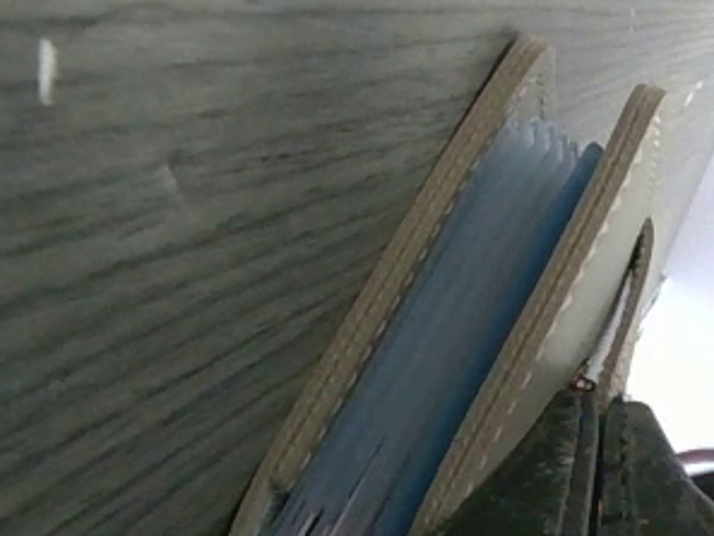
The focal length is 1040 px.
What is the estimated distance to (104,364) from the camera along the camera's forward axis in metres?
0.070

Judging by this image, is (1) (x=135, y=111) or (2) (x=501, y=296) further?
(2) (x=501, y=296)

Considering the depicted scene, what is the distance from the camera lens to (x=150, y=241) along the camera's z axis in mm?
68

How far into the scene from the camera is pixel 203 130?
68mm

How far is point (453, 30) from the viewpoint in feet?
0.330

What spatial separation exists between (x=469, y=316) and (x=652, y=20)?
11.6 centimetres

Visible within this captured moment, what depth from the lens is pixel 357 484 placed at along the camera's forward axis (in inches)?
4.00

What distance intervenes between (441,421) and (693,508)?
2.6cm

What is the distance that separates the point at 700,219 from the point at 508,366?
0.583 metres

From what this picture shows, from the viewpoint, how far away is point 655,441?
4.49 inches

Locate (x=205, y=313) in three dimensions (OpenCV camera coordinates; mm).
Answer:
(-10, 3, 80)

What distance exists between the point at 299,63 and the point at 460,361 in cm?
4.1

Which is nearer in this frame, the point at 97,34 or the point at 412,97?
the point at 97,34

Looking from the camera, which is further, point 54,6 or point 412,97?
point 412,97

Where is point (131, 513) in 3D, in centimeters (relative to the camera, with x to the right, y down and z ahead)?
(-1.6, 1.8, 8.3)

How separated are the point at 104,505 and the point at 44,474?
0.41 inches

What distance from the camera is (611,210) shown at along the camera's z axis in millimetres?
107

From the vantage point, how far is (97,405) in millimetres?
72

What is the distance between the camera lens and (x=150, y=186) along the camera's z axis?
0.066 metres

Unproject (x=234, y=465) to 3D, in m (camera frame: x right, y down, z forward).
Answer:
(-0.010, 0.018, 0.099)

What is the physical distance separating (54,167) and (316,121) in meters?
0.028
